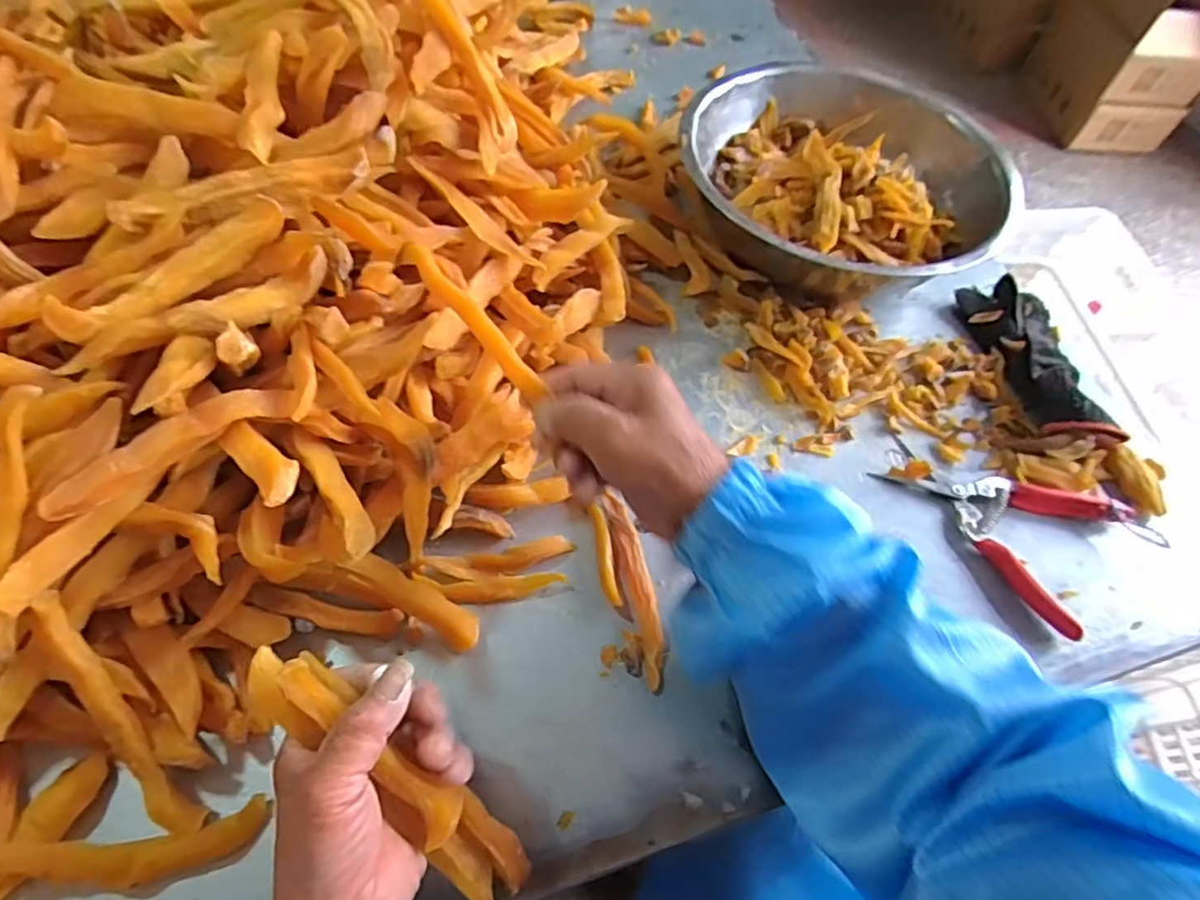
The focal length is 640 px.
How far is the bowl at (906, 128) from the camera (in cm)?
58.6
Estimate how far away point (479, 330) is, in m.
0.36
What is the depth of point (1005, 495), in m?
0.48
